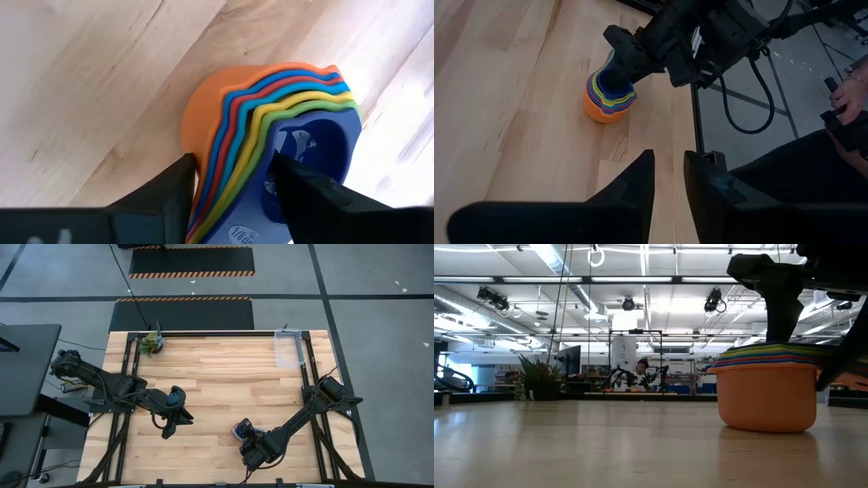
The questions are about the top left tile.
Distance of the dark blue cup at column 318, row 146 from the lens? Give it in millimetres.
Maybe 102 millimetres.
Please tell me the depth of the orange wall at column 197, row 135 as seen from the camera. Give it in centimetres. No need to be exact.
It's roughly 11 centimetres from the lens.
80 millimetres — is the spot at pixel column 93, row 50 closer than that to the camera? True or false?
False.
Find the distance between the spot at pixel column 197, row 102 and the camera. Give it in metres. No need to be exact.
It's roughly 0.12 metres from the lens.
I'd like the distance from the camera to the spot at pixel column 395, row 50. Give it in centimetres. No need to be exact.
The spot at pixel column 395, row 50 sits about 20 centimetres away.
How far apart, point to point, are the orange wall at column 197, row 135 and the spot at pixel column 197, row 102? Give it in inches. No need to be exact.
Looks like 1 inch.
